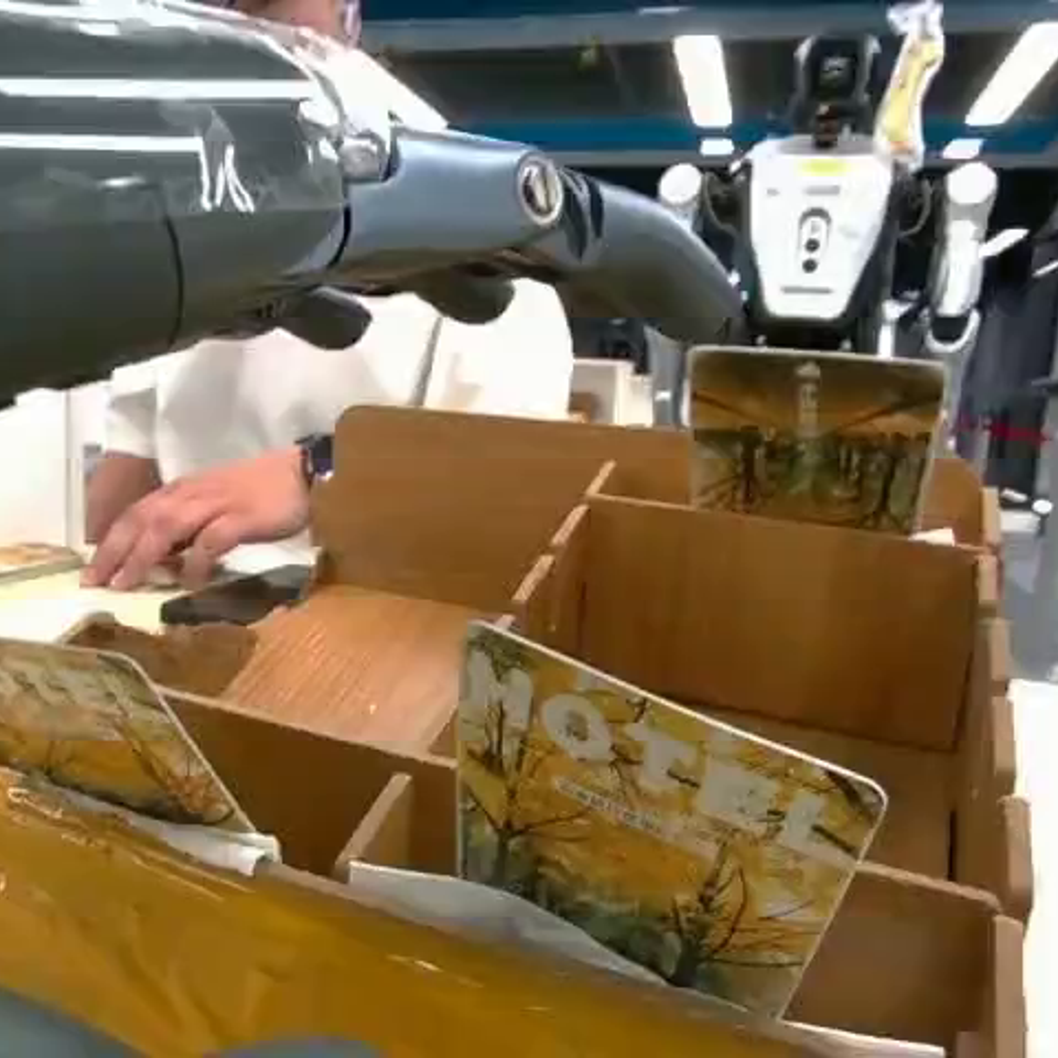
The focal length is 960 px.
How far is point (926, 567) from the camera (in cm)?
22.3
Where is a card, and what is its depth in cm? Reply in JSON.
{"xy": [814, 424], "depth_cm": 21.6}
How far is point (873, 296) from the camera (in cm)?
191.9
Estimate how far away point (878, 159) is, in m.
1.841
